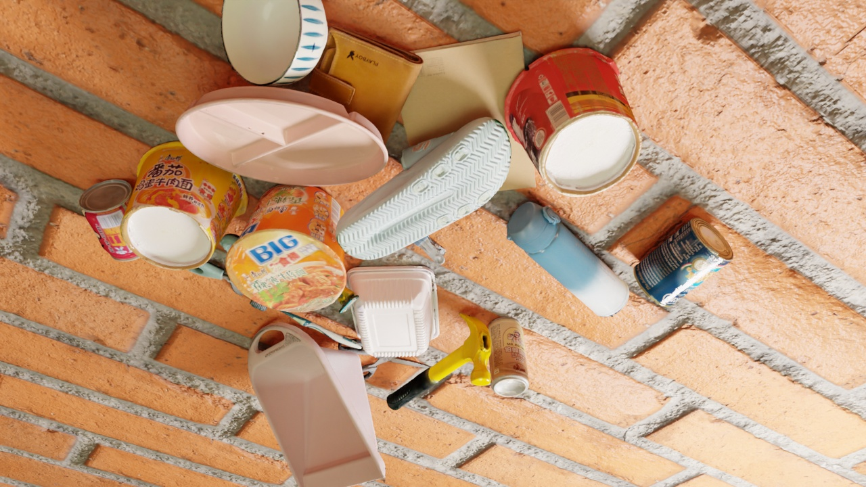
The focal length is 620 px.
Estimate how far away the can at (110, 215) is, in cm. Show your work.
Edge pixels: (110, 179), (117, 260)
Physical size across the view ≈ 10.8 cm
Size in pixels = √((117 - 110)² + (260 - 179)²) = 81 px
Distance from the camera = focal length × physical size / size in pixels = 620 × 10.8 / 81 = 82.7 cm
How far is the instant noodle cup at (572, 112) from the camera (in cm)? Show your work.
Edge pixels: (572, 48), (572, 195)
Physical size across the view ≈ 16.0 cm
Size in pixels = 195 - 48 = 147 px
Distance from the camera = focal length × physical size / size in pixels = 620 × 16.0 / 147 = 67.5 cm
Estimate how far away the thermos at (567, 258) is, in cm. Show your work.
Edge pixels: (515, 210), (625, 304)
Physical size across the view ≈ 20.1 cm
Size in pixels = √((625 - 515)² + (304 - 210)²) = 145 px
Distance from the camera = focal length × physical size / size in pixels = 620 × 20.1 / 145 = 85.9 cm
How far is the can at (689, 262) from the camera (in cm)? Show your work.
Edge pixels: (643, 291), (719, 234)
Physical size across the view ≈ 13.1 cm
Size in pixels = √((719 - 643)² + (291 - 234)²) = 95 px
Distance from the camera = focal length × physical size / size in pixels = 620 × 13.1 / 95 = 85.5 cm
